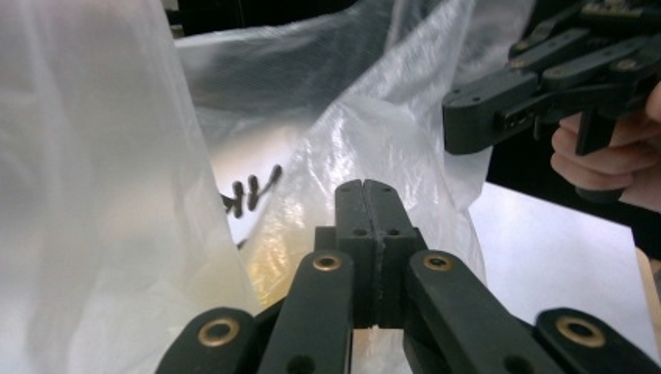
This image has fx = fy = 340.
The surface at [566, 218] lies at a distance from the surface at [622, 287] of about 11.1 cm.
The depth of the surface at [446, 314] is 5.8 cm.
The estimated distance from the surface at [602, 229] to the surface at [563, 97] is 39.8 cm.
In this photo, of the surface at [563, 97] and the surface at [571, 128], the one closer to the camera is the surface at [563, 97].
